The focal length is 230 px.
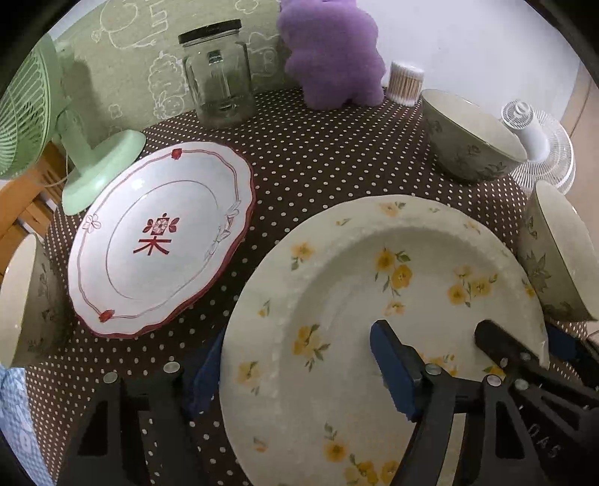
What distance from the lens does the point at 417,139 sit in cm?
22.6

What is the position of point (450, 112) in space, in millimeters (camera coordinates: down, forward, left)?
(-165, 176, -165)

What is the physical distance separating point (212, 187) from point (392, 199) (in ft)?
0.442

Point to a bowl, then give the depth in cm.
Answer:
(472, 138), 12.4 cm

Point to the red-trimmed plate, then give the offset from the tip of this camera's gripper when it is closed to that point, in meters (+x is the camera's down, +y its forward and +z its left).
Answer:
(160,239), offset (-0.051, 0.025, 0.110)

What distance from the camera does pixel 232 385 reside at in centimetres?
8.5

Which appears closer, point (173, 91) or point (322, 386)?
point (322, 386)

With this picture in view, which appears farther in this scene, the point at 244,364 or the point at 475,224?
the point at 475,224

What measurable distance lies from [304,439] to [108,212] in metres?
0.233

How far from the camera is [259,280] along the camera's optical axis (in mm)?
108

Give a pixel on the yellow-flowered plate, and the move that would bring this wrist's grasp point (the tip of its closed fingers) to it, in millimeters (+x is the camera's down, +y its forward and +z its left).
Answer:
(374, 299), offset (-12, -5, -42)

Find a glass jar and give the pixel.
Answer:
[216,75]

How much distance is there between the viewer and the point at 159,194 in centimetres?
17.6

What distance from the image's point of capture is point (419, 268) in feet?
0.432

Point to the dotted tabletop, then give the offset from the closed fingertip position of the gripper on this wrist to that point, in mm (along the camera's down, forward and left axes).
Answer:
(318,157), offset (-132, 72, -16)

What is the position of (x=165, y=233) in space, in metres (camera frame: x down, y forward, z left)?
(-0.021, 0.158, 0.107)

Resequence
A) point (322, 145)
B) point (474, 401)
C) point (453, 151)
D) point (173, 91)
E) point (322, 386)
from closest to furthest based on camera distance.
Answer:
point (474, 401), point (322, 386), point (453, 151), point (322, 145), point (173, 91)

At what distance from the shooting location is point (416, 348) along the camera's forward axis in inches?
4.52

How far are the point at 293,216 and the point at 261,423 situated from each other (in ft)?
0.446

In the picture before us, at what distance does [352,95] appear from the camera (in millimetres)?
241

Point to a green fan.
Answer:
(55, 123)

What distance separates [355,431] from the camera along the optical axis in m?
0.092

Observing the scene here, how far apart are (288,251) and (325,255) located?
19 millimetres
